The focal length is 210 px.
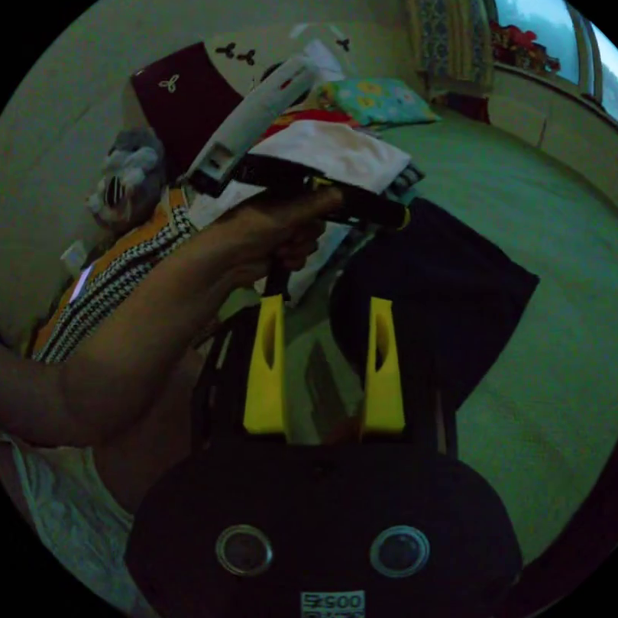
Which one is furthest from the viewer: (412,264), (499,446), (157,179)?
(157,179)

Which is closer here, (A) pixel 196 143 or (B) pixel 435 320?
(B) pixel 435 320

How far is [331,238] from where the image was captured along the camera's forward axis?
1.082 ft

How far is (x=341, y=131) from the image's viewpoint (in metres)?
0.370

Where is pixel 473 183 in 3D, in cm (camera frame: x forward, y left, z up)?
(40.8, -43.8, 34.3)

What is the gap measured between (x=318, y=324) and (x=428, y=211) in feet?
0.952

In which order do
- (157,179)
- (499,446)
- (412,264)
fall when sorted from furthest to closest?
(157,179) → (412,264) → (499,446)

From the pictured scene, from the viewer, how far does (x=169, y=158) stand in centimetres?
68.6

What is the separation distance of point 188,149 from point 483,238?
1.108 m

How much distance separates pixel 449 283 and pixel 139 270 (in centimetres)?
86.5

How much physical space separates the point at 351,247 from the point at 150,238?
2.310ft

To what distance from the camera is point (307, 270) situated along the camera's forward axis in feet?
1.083

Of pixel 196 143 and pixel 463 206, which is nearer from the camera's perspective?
pixel 463 206

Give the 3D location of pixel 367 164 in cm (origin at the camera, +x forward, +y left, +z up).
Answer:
(34.0, -10.6, 27.4)

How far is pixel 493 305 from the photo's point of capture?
0.239 meters

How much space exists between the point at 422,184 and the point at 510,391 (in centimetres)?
49.5

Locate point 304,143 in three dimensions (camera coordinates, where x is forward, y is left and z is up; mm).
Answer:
(380, 18, 354)

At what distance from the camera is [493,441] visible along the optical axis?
166mm

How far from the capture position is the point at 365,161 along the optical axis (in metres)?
0.343

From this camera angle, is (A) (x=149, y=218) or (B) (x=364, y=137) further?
(A) (x=149, y=218)

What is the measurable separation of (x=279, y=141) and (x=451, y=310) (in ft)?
1.538

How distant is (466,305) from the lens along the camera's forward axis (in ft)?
0.824

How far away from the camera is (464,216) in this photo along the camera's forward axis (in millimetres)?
350
